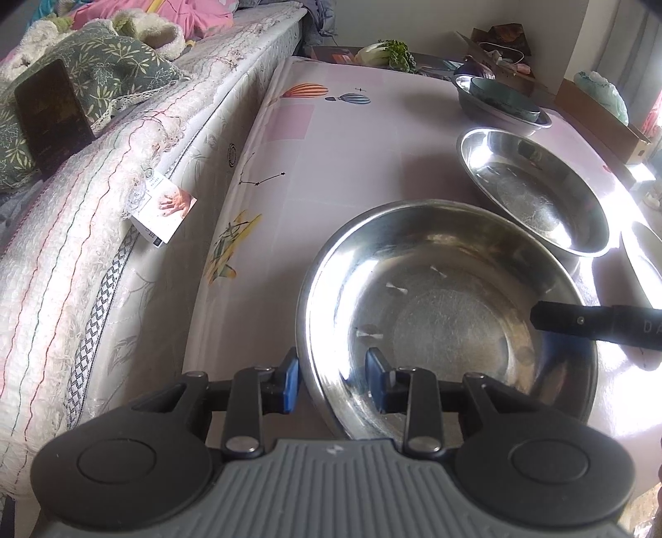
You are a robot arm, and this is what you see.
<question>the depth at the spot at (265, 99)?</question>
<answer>41.4cm</answer>
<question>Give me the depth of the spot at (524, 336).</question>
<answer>17.3cm</answer>
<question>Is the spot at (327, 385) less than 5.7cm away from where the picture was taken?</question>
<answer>no</answer>
